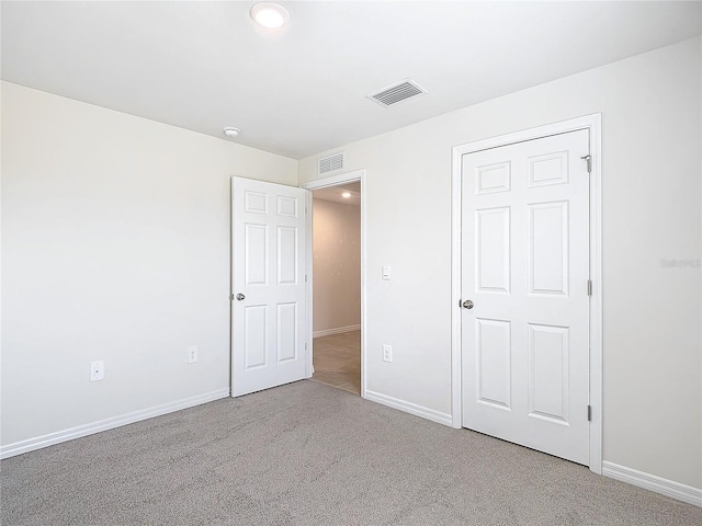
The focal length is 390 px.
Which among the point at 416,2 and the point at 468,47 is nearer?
the point at 416,2

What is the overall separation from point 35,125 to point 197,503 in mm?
2563

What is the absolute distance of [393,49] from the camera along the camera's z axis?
82.1 inches

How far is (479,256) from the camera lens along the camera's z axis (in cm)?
278

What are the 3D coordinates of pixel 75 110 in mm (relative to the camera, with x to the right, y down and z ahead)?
(-1940, -1076, 2713)

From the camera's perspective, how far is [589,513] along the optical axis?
6.15ft

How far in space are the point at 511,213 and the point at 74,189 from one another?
119 inches

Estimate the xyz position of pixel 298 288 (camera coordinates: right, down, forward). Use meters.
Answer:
(-0.55, 0.27, 4.07)

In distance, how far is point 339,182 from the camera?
380 centimetres

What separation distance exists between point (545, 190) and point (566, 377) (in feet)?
3.87

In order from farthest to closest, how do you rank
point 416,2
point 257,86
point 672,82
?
point 257,86, point 672,82, point 416,2

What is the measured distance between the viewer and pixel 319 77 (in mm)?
2391

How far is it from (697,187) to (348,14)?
1.93 metres

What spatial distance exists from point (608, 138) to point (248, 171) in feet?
9.69

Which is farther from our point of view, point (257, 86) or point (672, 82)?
point (257, 86)

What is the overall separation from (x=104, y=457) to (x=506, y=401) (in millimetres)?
2633

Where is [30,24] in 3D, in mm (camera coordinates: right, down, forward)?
(-1553, -1155, 1867)

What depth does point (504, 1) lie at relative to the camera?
171cm

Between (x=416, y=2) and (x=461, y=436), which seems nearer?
(x=416, y=2)

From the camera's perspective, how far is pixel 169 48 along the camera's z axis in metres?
2.07

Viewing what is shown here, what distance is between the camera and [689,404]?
197cm

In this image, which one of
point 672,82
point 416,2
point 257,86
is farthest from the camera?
point 257,86

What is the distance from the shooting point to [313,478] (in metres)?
2.19
